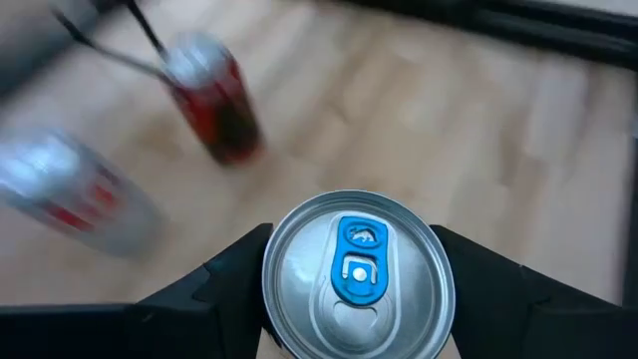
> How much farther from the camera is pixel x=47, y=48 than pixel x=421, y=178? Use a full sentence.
Depth-wise, pixel x=47, y=48 exceeds pixel x=421, y=178 by 14.1 cm.
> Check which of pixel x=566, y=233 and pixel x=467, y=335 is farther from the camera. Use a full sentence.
In terms of distance to the camera, between pixel x=566, y=233 and pixel x=467, y=335 the larger belongs to pixel x=566, y=233.
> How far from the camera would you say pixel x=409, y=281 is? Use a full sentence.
The camera sees pixel x=409, y=281 at a depth of 8.6 cm.
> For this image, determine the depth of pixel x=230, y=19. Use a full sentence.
From the lens, pixel x=230, y=19 is about 49.4 cm away.
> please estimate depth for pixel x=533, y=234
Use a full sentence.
The estimated depth of pixel x=533, y=234 from the camera is 29.4 cm.
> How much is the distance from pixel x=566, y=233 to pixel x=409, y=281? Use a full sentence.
The distance from pixel x=566, y=233 to pixel x=409, y=281 is 28.9 cm.
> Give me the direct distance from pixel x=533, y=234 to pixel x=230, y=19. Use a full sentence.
The actual distance between pixel x=533, y=234 and pixel x=230, y=19 is close to 49.2 cm.
